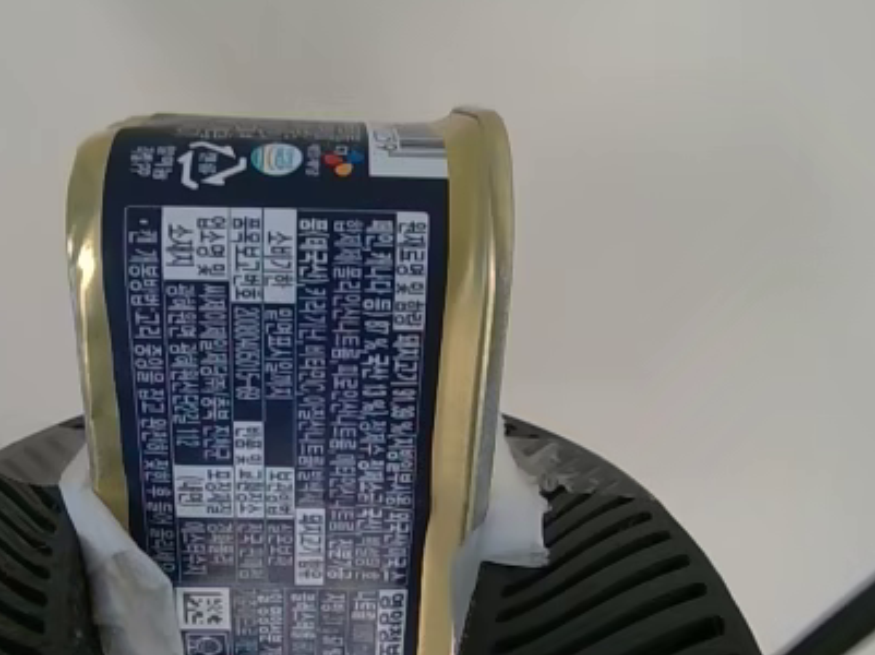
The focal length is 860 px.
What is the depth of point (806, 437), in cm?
27.5
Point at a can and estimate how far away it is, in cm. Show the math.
Position in the image: (291, 284)
Edges: (88, 433), (494, 433)
Apparent span = 494 - 88 = 406 px
Physical span ≈ 4.5 cm
Depth = focal length × physical span / apparent span = 860 × 4.5 / 406 = 9.5 cm
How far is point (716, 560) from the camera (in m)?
0.286
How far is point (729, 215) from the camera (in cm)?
24.9
